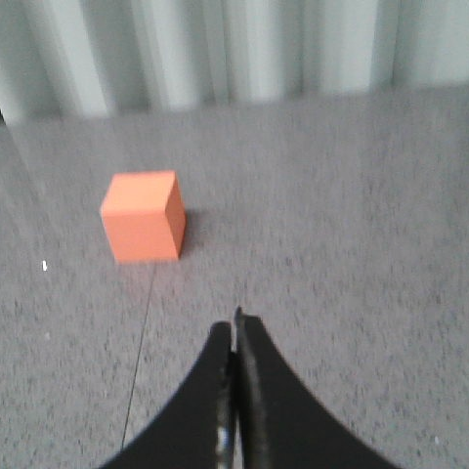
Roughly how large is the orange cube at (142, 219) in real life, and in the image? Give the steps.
Actual span: about 8.4 cm
Edges: (140, 173), (145, 260)
Span in the image = sqrt((145 - 140)^2 + (260 - 173)^2) = 87 px
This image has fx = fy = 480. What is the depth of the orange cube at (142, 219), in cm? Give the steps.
Depth = focal length * actual span / span in the image = 480 * 8.4 / 87 = 46.3 cm
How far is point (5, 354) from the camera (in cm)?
38.7
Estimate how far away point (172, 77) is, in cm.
70.3
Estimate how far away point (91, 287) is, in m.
0.438
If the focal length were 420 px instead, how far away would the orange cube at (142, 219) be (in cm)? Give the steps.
Depth = focal length * actual span / span in the image = 420 * 8.4 / 87 = 40.6 cm
